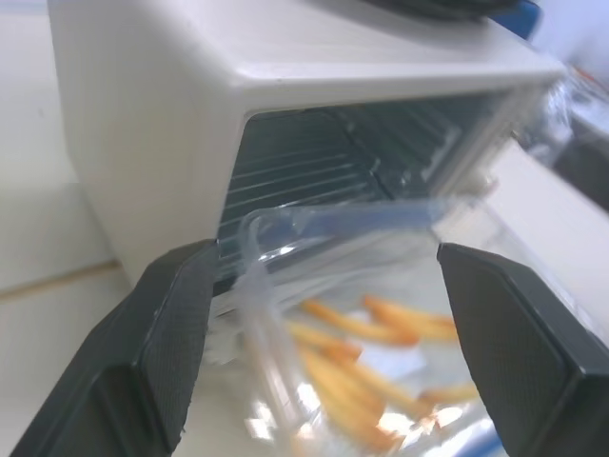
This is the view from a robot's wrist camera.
Input: In terms of depth, which comes first from the camera: the spot at pixel column 213, row 37 or the spot at pixel column 484, row 393?
Output: the spot at pixel column 484, row 393
Input: What's the distance to the spot at pixel column 403, row 84 from the camera position?
Output: about 6.0 in
Input: distance from camera to the spot at pixel column 348, row 156?
Output: about 13.6 in
Input: The spot at pixel column 237, row 50 and the spot at pixel column 540, row 280: which one is nearer to the camera?
Output: the spot at pixel column 540, row 280
Input: camera to the spot at pixel column 380, row 83 distance pls
Output: about 5.6 in
Input: Compute the norm of the vector from the spot at pixel column 237, row 50 to the spot at pixel column 213, row 37.
Output: about 0.3 in
